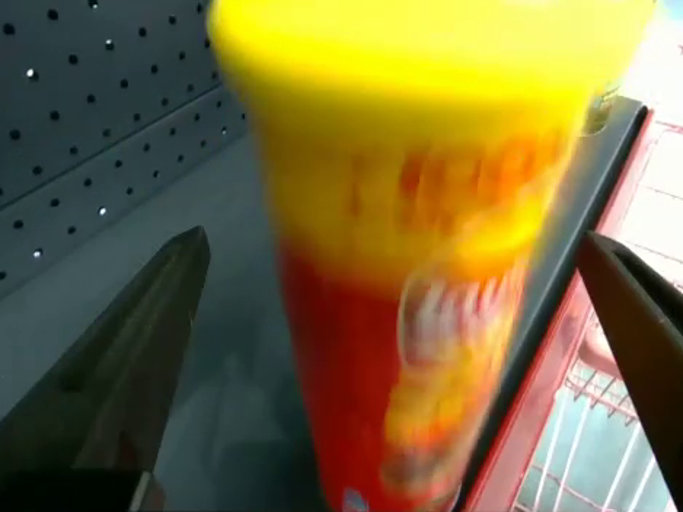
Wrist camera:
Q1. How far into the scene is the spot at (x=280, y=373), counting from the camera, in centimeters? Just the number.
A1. 26.0

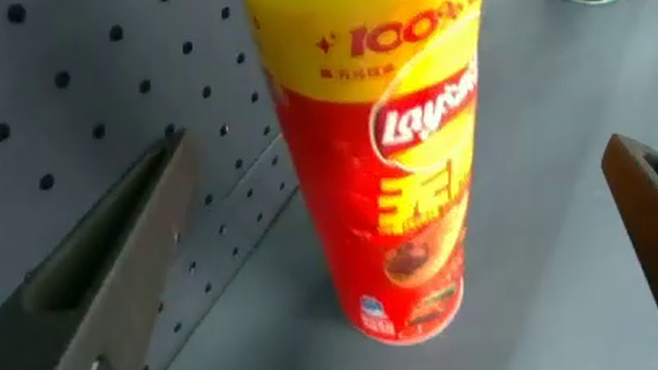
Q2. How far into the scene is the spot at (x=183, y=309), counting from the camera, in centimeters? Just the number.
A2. 28.0

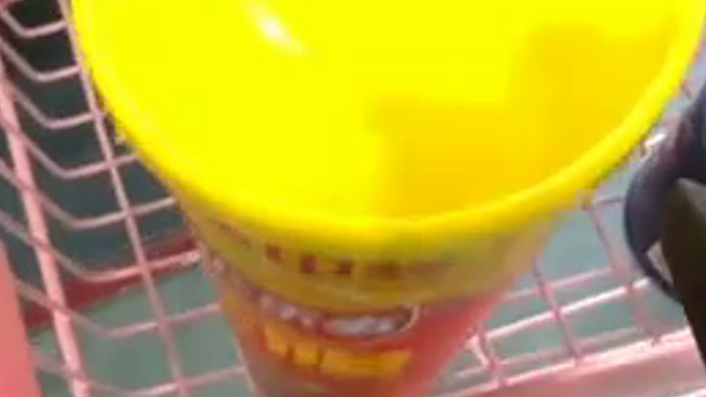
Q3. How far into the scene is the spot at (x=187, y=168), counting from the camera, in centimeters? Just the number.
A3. 8.7

